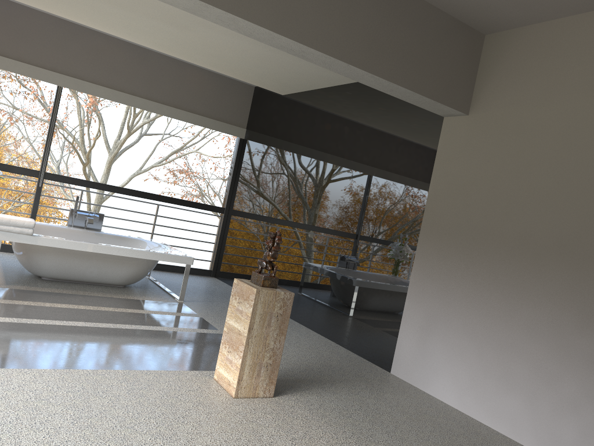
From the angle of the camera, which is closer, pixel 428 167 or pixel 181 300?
pixel 428 167

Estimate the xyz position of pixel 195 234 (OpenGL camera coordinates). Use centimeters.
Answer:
(-189, -31, -960)

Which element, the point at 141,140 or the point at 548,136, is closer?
the point at 548,136

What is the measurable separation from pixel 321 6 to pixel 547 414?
10.1ft

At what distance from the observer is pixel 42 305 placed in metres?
4.40

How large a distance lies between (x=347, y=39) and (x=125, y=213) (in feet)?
20.1

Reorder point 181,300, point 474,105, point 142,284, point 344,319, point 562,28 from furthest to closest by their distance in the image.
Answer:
point 142,284, point 181,300, point 344,319, point 474,105, point 562,28

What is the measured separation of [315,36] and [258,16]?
43 cm

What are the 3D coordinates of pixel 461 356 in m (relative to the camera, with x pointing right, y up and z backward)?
(1.27, -1.07, -3.97)

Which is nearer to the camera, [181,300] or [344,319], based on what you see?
[344,319]

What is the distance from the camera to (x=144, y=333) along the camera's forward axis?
4195mm

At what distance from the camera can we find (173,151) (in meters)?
20.0

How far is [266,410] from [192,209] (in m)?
6.75

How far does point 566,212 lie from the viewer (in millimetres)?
3474

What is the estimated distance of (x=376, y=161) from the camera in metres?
5.21

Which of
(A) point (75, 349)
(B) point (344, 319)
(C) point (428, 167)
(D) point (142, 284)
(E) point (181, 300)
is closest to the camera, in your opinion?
(A) point (75, 349)

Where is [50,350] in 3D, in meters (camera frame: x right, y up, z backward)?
(-1.62, -0.87, -3.37)

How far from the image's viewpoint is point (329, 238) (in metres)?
5.65

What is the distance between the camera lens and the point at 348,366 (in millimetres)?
4483

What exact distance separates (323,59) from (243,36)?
1632mm

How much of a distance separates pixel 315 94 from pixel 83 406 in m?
4.69

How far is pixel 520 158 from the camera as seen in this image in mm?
3837

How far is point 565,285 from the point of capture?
3.40 metres
